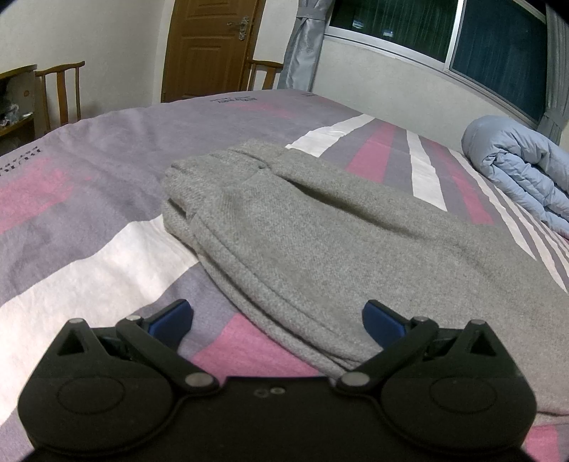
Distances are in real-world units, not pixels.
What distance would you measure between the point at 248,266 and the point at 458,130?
67.26 inches

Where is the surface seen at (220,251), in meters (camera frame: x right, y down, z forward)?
(-0.032, 0.005, 0.143)

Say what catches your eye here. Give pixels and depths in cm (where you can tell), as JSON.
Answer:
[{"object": "bed", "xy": [89, 256], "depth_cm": 13.4}, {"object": "pants", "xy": [320, 242], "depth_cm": 17.4}, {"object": "folded blue quilt", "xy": [519, 166]}]

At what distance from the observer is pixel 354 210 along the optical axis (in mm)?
206

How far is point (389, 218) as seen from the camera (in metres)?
0.20

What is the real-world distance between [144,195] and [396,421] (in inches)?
8.68

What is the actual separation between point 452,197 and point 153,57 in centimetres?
225.3

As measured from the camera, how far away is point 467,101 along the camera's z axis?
1124mm

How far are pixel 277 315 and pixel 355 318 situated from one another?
45mm

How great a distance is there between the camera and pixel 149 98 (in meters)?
1.76

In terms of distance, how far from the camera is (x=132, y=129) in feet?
1.06

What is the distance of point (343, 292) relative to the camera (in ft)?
0.49

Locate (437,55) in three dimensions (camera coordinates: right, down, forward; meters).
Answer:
(0.974, -1.138, 1.086)

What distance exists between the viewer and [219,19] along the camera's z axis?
132.2 cm

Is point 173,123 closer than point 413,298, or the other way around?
point 413,298

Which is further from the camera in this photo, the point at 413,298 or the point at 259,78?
the point at 259,78

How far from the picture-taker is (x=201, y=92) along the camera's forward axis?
1671 millimetres

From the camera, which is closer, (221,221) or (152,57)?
(221,221)
